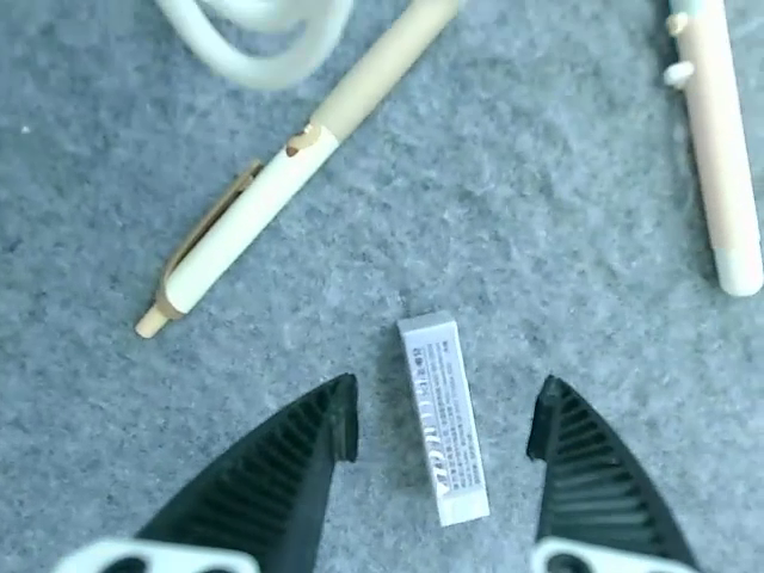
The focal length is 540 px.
**Question:** To grasp the small eraser @ (x=442, y=418), what opening width is needed? Use cm.
**Answer:** 1.5

**Question:** How far does the small eraser @ (x=442, y=418) extend at its longest? Use cm.
**Answer:** 6.1

